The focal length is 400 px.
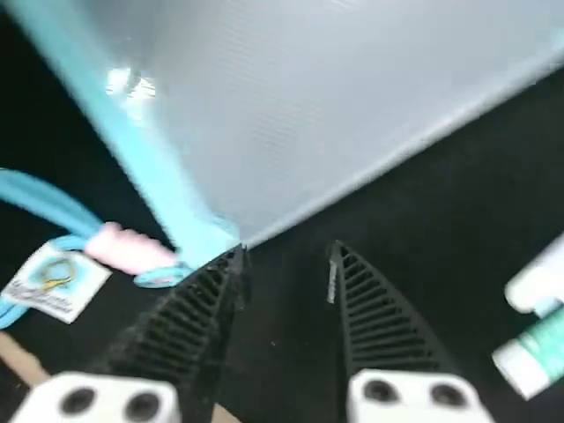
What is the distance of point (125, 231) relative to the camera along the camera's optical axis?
0.17 metres

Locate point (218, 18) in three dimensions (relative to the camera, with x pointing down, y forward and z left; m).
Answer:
(-0.069, 0.147, 0.022)

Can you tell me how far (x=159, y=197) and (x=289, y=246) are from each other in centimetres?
5.7

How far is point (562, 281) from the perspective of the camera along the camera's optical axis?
0.17 metres

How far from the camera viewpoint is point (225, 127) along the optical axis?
0.16m

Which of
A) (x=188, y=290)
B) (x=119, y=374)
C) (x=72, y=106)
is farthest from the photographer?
(x=72, y=106)

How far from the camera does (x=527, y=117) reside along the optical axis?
0.16 meters

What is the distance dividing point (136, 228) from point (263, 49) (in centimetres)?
8.7

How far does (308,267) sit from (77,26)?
12.8cm

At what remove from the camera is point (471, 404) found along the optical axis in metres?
0.07

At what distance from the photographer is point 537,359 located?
0.17 metres

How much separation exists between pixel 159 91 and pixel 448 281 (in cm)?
14.4

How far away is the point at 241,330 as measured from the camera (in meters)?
0.17

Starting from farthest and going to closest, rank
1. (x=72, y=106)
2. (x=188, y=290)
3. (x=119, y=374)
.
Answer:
1. (x=72, y=106)
2. (x=188, y=290)
3. (x=119, y=374)

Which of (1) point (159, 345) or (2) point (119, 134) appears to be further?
(2) point (119, 134)

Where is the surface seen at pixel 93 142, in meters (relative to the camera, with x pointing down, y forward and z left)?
(-0.026, 0.157, 0.072)

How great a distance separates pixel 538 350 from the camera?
173mm

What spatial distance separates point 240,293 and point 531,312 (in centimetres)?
13.9

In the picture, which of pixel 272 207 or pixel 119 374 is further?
pixel 272 207

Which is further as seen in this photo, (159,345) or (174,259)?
(174,259)

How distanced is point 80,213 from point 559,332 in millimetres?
207

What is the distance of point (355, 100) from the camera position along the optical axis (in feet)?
0.51

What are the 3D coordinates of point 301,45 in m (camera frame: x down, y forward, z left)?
(-0.061, 0.150, -0.009)
